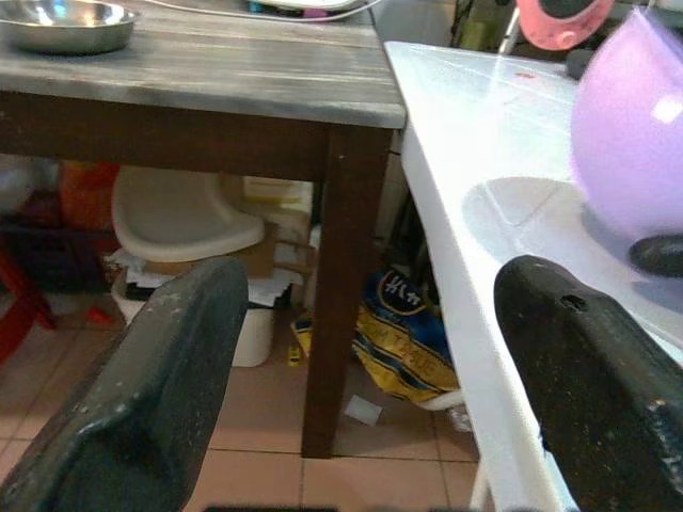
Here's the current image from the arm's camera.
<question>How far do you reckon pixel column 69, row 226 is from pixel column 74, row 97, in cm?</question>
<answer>73.7</answer>
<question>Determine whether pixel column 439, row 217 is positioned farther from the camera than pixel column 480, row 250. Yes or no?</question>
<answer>Yes.</answer>
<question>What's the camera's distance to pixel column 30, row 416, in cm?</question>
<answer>86.1</answer>
